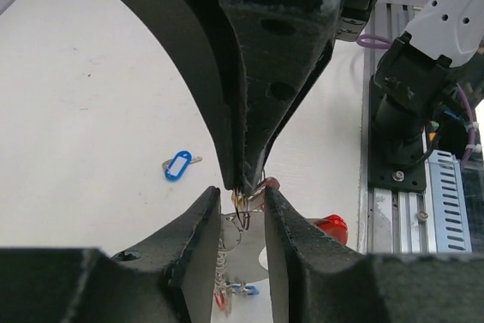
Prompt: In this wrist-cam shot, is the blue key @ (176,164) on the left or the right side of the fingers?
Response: Looks like left.

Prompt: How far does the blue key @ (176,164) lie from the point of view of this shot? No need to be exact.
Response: It's about 45 centimeters away.

